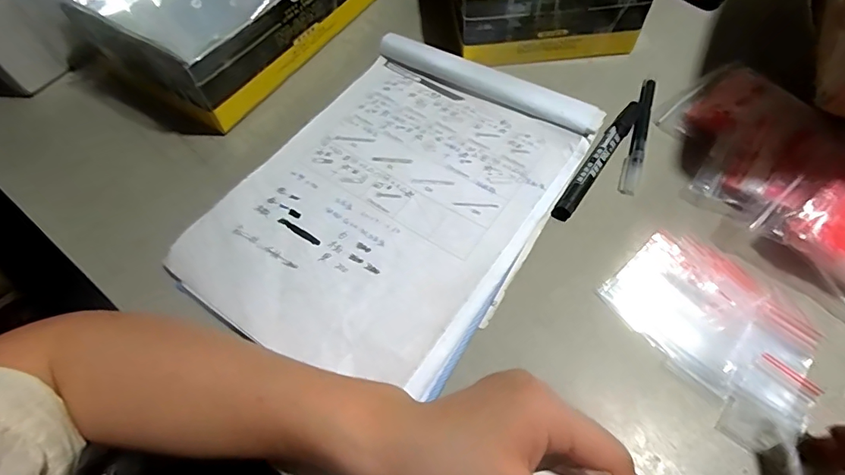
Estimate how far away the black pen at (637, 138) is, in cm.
40.6
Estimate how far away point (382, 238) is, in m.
0.37
